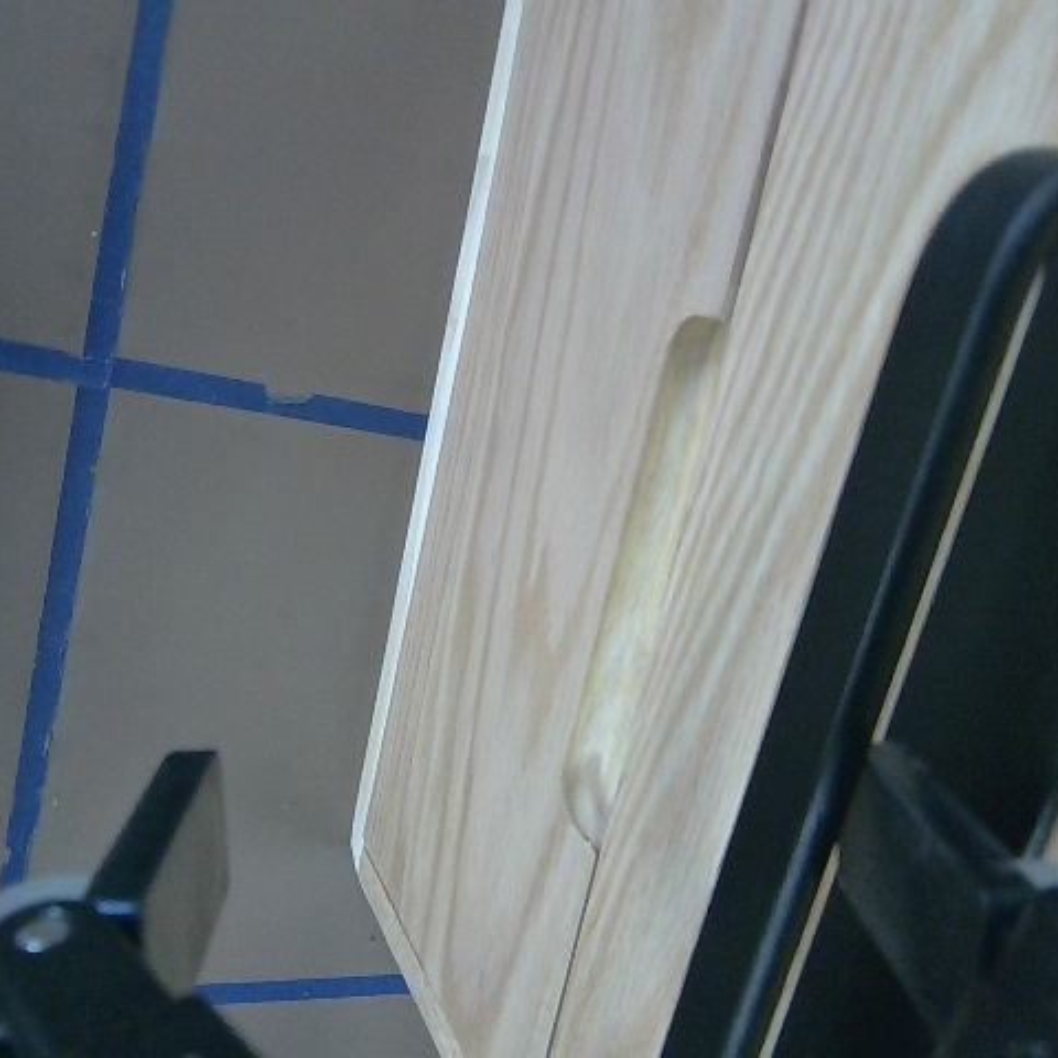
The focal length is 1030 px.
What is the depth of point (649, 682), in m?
0.221
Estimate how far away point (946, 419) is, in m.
0.115
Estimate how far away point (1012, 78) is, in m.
0.152
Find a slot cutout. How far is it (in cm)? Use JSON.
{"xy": [638, 574], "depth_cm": 23.6}
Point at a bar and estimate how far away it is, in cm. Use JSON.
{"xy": [836, 662], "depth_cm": 12.7}
